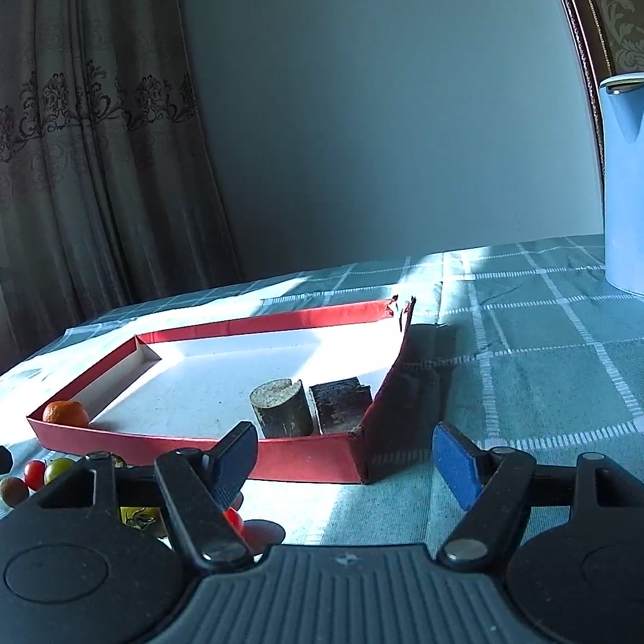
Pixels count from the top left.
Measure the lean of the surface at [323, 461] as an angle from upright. 2 deg
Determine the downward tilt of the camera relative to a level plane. 19 deg
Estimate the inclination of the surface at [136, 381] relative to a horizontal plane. 2 deg
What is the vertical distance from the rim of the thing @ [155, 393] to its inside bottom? 29 mm
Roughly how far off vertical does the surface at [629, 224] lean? 4 deg
